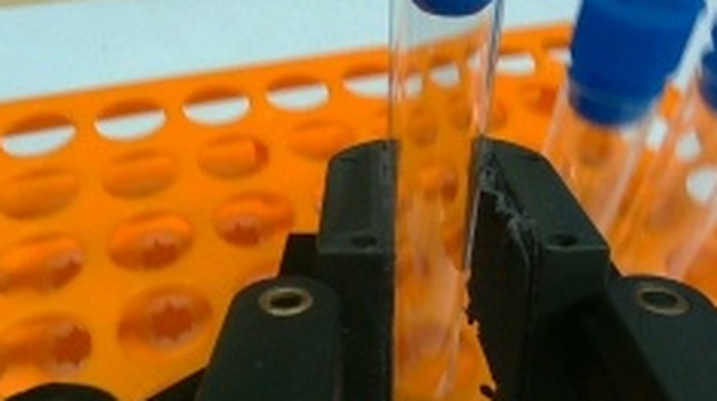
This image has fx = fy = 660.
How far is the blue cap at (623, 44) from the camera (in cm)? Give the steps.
Actual size ≈ 1.4 cm
Edge pixels: (579, 25), (673, 67)
Apparent size = √((673 − 579)² + (67 − 25)²) = 103 px
Depth = focal length × actual size / apparent size = 660 × 1.4 / 103 = 9.0 cm
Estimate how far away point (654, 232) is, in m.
0.123
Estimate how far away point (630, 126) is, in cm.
9.7
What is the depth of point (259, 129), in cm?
17.2
